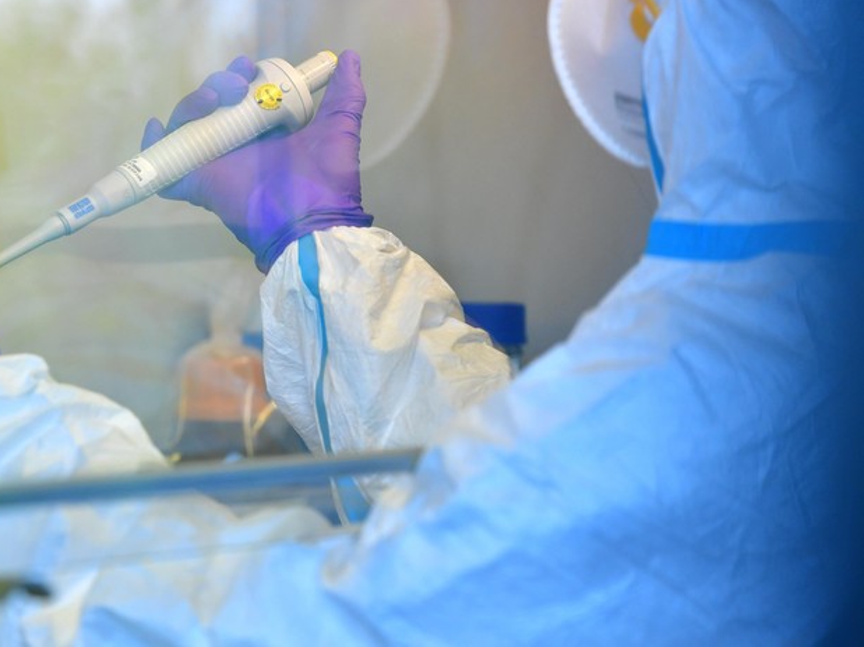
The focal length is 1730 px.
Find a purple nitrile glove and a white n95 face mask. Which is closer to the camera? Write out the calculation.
Purple nitrile glove: pixel (278, 163), depth ≈ 107.3 cm
White n95 face mask: pixel (603, 49), depth ≈ 96.9 cm
Comparison: 96.9 < 107.3
Answer: white n95 face mask
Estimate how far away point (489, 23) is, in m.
1.228
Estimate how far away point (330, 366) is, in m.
1.001
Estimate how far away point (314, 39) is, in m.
1.094
